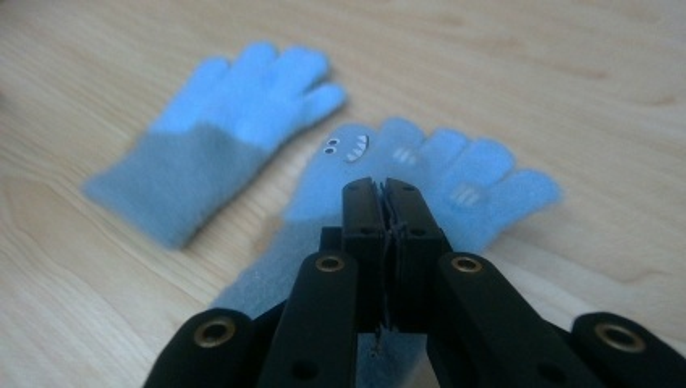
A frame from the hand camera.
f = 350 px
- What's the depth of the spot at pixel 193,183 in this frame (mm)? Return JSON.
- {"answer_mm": 156}
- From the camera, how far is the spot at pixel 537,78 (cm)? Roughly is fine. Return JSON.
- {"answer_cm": 19}
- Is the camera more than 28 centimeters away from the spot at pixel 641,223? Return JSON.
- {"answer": false}
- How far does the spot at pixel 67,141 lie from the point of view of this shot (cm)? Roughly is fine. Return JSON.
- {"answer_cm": 19}
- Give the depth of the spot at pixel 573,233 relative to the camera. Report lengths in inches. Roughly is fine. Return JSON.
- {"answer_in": 6}
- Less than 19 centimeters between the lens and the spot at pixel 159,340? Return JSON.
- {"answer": true}
